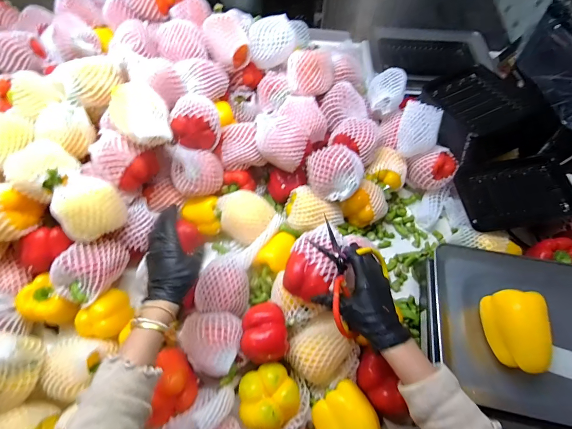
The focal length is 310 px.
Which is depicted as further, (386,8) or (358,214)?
(386,8)

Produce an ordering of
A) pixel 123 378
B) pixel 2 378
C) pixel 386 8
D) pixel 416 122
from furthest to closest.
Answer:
pixel 386 8, pixel 416 122, pixel 2 378, pixel 123 378

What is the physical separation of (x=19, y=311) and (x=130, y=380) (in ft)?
1.068

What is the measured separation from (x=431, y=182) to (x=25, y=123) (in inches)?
32.24

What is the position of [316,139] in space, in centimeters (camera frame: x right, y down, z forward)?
(6.7, -16.3, 67.9)

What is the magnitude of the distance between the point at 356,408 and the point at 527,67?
0.812 metres

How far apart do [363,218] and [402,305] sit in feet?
0.600

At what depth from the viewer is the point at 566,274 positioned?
1.695ft

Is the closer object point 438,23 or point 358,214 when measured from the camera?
point 358,214

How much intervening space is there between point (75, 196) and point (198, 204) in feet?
0.688

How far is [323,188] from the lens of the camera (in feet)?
1.956

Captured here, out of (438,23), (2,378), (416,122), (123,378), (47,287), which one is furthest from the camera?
(438,23)

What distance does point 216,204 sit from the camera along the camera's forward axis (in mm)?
623

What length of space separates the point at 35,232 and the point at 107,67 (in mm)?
330

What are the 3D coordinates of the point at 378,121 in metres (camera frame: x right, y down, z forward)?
(0.230, -0.231, 0.774)

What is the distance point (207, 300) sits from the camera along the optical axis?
527mm

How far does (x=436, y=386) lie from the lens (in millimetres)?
358

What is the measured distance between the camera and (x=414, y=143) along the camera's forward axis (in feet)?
2.164

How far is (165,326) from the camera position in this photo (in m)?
0.393

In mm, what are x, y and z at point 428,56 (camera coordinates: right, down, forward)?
(402, -445, 878)

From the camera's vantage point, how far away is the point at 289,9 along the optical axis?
8.169ft

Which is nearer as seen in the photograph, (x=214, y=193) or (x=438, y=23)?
(x=214, y=193)

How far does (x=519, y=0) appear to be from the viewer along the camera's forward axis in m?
1.221
